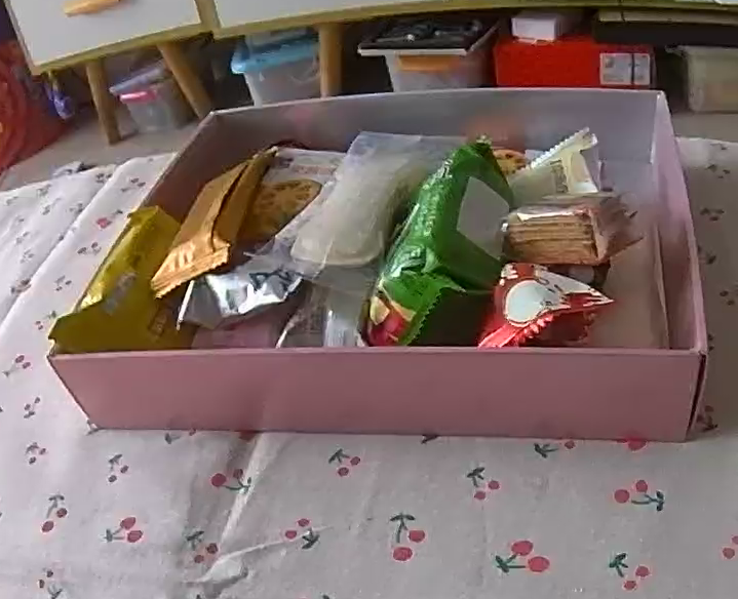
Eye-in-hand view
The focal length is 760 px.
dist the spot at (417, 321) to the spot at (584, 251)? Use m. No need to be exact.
0.06
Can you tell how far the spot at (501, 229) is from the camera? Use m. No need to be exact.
0.29
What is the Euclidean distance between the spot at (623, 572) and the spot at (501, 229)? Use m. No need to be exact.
0.14
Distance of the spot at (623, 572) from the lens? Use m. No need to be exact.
0.22
